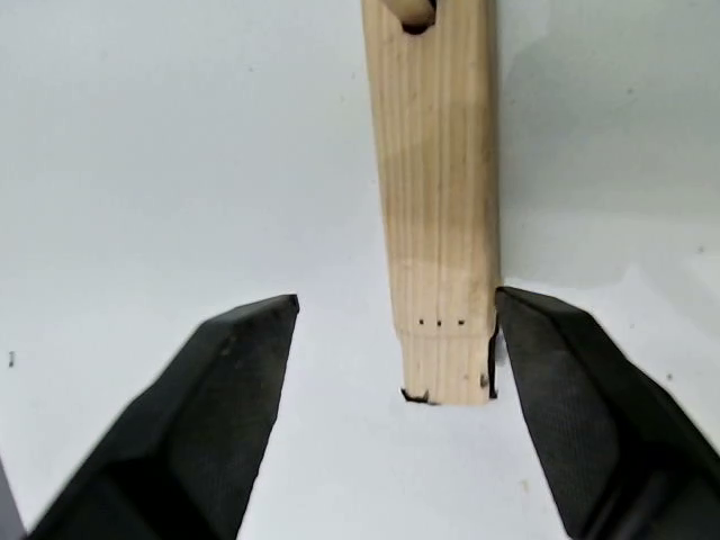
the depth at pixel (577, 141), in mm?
108 mm
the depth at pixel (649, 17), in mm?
92 mm
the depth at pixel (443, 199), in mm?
109 mm
